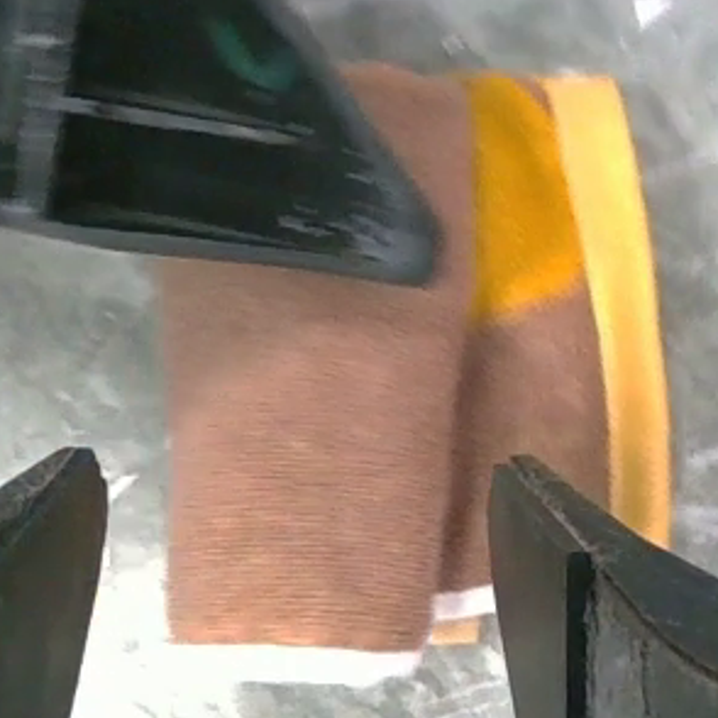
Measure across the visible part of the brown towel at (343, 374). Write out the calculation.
Physical span ≈ 9.7 cm
Edges: (170, 380), (604, 367)
Span in pixels = sqrt((604 - 170)^2 + (380 - 367)^2) = 434 px
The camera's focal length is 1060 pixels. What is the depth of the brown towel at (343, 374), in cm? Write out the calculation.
Distance from the camera = focal length * physical span / span in pixels = 1060 * 9.7 / 434 = 23.7 cm
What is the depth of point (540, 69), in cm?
27.0
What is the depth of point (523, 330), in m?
0.24
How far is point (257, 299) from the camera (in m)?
0.22
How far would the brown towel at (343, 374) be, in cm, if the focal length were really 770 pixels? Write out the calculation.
Distance from the camera = focal length * physical span / span in pixels = 770 * 9.7 / 434 = 17.2 cm
